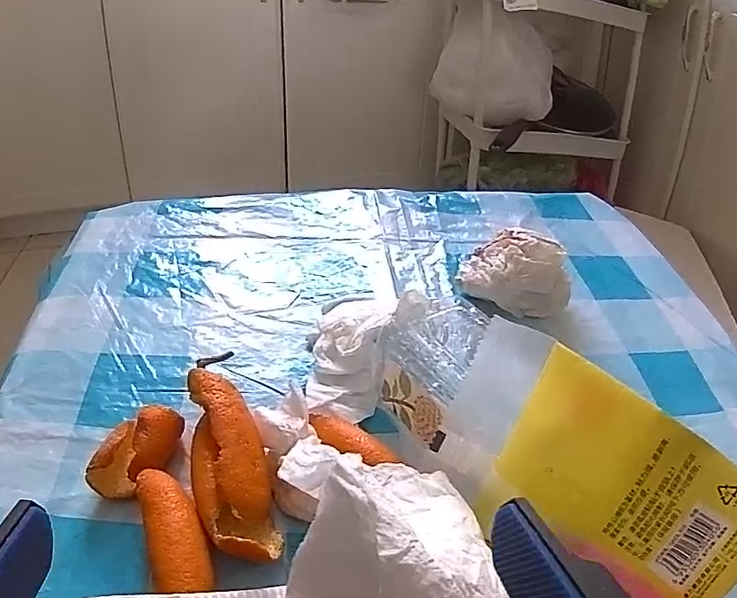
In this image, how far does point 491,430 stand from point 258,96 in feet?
3.49

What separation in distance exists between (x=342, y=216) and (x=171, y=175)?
2.880 ft

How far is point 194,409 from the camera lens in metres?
0.27

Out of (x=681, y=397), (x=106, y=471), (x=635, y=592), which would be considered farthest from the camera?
(x=681, y=397)

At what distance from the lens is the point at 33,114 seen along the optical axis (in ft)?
3.33

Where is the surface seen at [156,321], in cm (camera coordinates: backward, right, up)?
(-32.1, -13.0, -1.3)

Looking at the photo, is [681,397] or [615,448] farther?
[681,397]

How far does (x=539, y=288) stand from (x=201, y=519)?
248mm

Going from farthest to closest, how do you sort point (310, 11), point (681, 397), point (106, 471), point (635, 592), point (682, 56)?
1. point (310, 11)
2. point (682, 56)
3. point (681, 397)
4. point (106, 471)
5. point (635, 592)

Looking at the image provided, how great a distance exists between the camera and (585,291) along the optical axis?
0.39 m

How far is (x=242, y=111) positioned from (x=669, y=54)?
2.982ft

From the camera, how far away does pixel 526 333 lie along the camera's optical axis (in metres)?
0.19

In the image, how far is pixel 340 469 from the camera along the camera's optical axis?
0.14 metres

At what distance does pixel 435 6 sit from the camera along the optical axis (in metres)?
1.02

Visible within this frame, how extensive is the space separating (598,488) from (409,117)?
3.610 ft

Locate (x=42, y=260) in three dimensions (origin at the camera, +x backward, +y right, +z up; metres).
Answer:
(-1.139, -0.769, 0.108)

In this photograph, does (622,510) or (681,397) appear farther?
(681,397)

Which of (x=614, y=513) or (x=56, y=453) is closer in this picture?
(x=614, y=513)

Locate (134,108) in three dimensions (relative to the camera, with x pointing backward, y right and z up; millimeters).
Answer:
(-1069, -491, 429)

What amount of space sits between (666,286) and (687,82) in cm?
72.7

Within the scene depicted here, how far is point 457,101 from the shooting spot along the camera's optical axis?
0.98m

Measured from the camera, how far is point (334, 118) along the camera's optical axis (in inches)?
45.41

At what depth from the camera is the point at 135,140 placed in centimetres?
111.4
